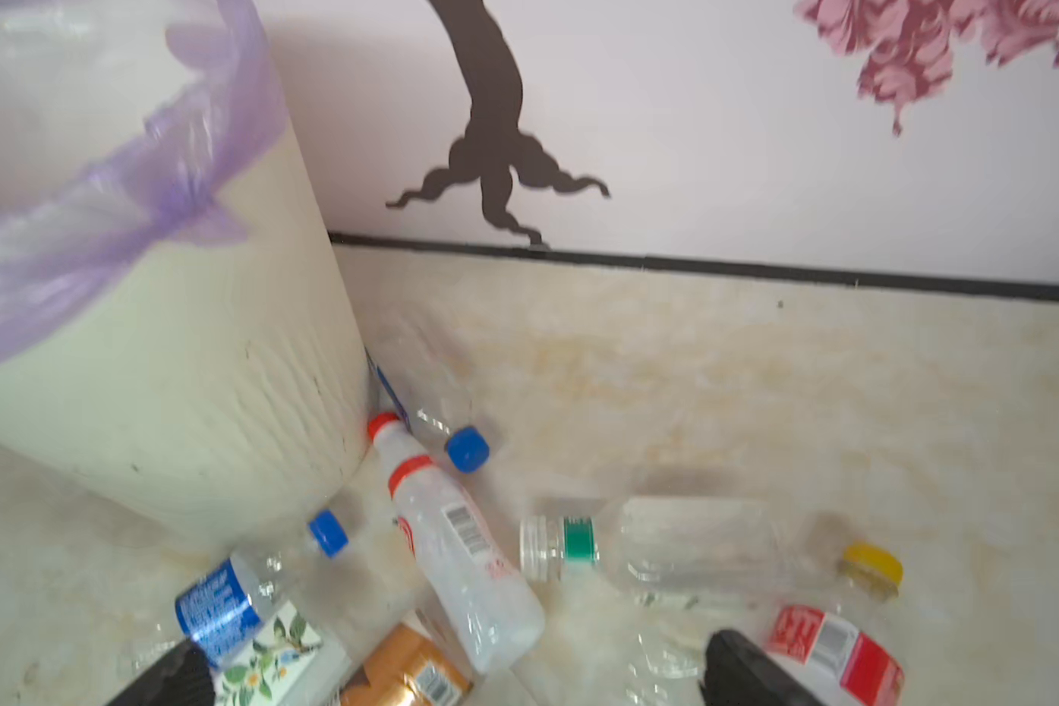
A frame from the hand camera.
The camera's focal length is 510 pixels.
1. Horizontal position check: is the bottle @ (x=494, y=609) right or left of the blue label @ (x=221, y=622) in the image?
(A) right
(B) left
A
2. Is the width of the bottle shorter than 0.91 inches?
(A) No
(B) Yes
A
